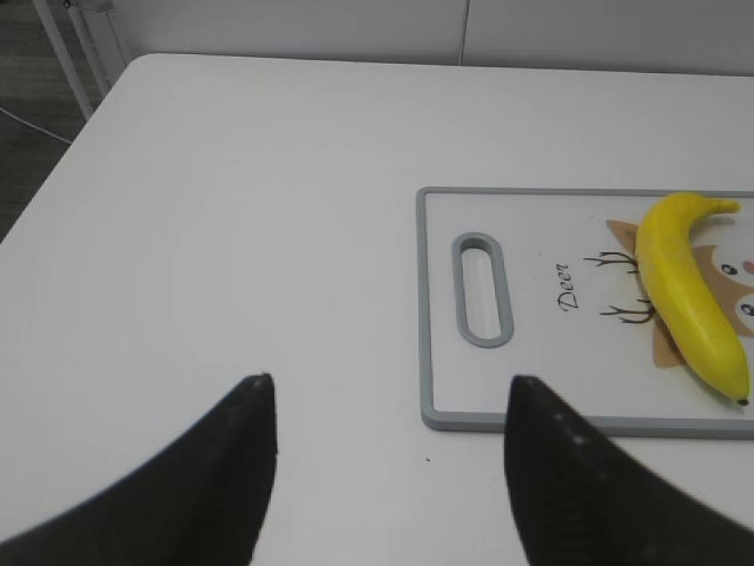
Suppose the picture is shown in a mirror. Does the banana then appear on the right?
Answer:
no
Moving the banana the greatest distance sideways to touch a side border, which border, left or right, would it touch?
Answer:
left
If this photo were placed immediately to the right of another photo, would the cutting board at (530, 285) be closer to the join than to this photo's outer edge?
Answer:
no
